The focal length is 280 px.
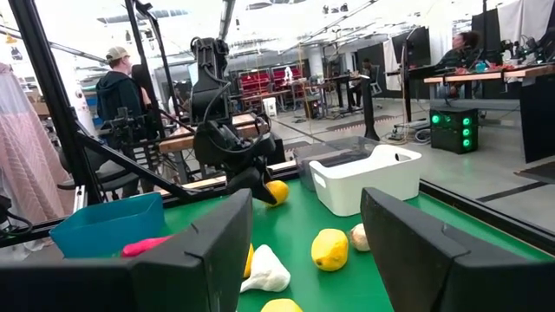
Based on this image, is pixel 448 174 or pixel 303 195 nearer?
pixel 303 195

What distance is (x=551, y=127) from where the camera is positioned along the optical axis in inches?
99.85

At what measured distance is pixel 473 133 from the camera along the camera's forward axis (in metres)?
3.101

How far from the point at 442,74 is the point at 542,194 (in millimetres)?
1900

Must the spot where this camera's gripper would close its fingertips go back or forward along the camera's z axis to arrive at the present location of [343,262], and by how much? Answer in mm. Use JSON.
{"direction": "forward", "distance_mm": 276}

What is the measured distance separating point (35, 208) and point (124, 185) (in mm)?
1092

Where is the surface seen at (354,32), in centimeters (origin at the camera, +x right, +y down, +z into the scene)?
(135.8, -213.3, 490.0)

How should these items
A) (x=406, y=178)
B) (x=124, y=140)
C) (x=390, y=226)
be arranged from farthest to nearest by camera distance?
1. (x=124, y=140)
2. (x=406, y=178)
3. (x=390, y=226)

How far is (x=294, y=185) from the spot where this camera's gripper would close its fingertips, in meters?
0.638

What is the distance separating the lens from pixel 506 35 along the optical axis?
3165mm

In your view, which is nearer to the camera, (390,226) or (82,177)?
(390,226)

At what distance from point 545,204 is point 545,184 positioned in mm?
385

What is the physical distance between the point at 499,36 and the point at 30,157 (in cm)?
523.7

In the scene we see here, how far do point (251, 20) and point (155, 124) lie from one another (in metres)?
3.041

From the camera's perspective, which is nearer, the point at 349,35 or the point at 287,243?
the point at 287,243

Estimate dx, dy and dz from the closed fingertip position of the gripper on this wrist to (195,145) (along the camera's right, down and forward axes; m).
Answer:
(-0.157, -0.035, 0.399)

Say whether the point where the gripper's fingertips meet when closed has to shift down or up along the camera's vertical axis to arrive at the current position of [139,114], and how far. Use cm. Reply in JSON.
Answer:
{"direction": "up", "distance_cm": 34.7}

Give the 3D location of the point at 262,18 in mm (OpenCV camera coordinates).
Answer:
(-237, -2268, 4681)

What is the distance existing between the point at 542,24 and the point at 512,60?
0.480 meters

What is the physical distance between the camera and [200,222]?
77 millimetres

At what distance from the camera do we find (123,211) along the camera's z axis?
0.666 m

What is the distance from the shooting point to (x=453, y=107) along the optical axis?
321.0cm

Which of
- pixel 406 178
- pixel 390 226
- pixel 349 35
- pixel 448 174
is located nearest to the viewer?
pixel 390 226

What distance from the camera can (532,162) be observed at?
2.536 m

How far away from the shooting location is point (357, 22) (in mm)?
4860

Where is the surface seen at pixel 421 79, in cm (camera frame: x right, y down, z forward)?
(183.5, -95.6, 355.6)

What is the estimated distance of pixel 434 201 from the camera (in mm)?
525
